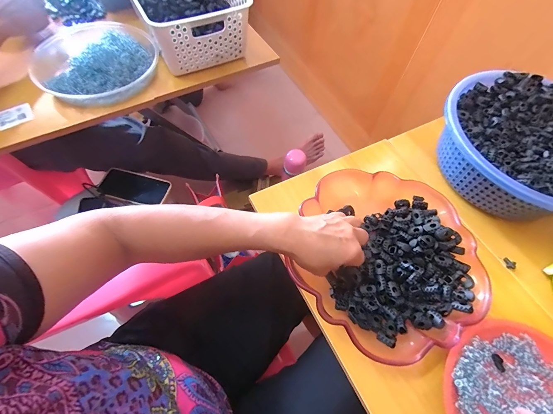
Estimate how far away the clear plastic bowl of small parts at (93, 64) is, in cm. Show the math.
Endpoints: (28, 65), (158, 60)
Real span ≈ 26.5 cm
Apparent span = √((158 − 28)² + (65 − 60)²) = 130 px
Focal length ≈ 270 px
Depth = focal length × real span ÷ apparent span = 270 × 26.5 ÷ 130 = 55.0 cm
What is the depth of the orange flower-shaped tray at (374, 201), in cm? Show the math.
Endpoints: (286, 267), (484, 267)
Real span ≈ 27.4 cm
Apparent span = 484 − 286 = 198 px
Depth = focal length × real span ÷ apparent span = 270 × 27.4 ÷ 198 = 37.4 cm
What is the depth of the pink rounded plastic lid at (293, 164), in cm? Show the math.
Endpoints: (294, 149), (294, 176)
Real span ≈ 7.9 cm
Apparent span = 176 − 149 = 27 px
Depth = focal length × real span ÷ apparent span = 270 × 7.9 ÷ 27 = 79.0 cm
